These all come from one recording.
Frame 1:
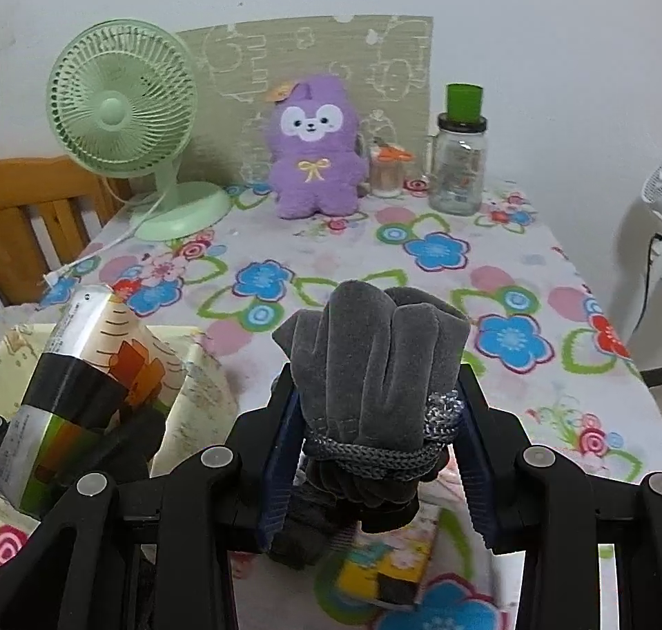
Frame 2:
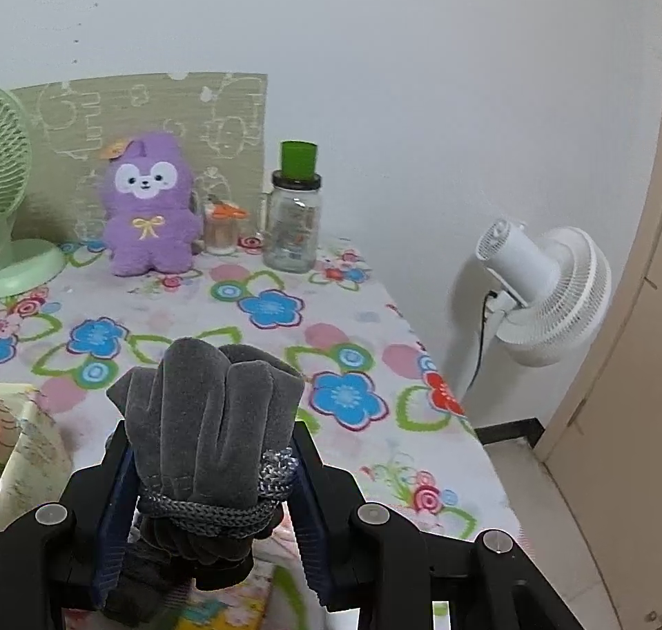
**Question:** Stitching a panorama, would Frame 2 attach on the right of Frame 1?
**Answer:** yes

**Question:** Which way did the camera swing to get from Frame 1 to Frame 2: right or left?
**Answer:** right

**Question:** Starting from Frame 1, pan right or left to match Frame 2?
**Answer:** right

